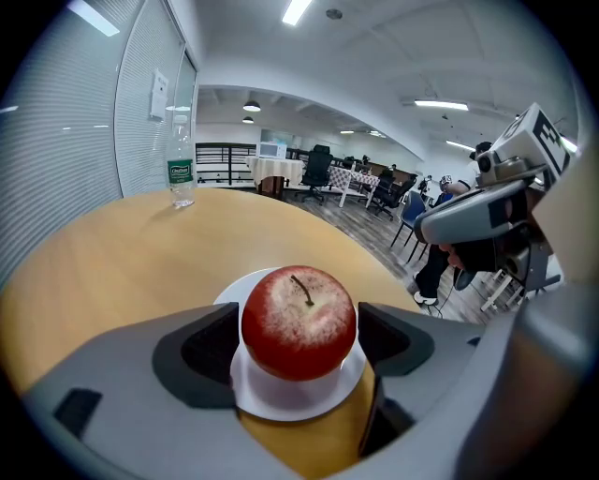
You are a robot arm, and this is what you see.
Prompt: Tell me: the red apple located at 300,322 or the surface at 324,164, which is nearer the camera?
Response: the red apple located at 300,322

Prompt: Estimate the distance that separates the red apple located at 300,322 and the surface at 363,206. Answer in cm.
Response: 374.0cm

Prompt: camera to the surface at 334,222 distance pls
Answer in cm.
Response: 221.1cm

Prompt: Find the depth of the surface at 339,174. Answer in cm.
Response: 279.5cm

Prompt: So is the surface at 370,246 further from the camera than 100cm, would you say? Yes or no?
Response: yes

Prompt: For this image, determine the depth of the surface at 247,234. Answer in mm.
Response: 259mm

